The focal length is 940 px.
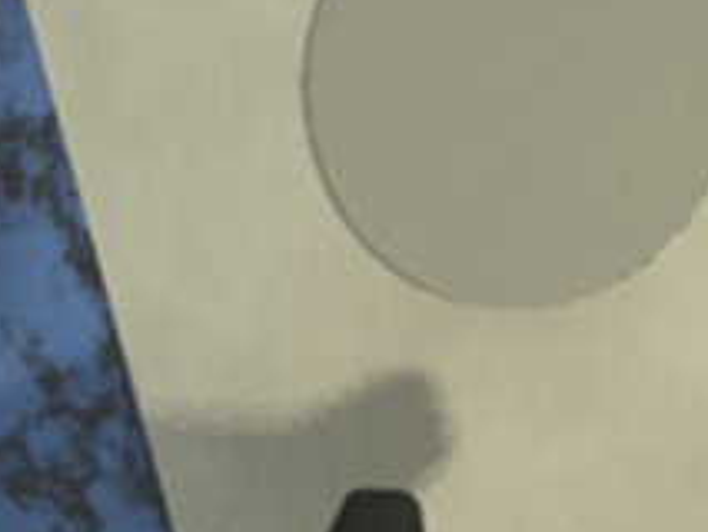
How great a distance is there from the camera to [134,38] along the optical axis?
9.05 inches

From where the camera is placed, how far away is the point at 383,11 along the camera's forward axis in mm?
199

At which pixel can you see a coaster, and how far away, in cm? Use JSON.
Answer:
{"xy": [523, 78], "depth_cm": 18.6}

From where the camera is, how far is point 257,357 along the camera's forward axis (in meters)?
0.220

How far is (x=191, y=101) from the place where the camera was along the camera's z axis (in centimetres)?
22.4

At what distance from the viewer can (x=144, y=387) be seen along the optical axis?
0.234m
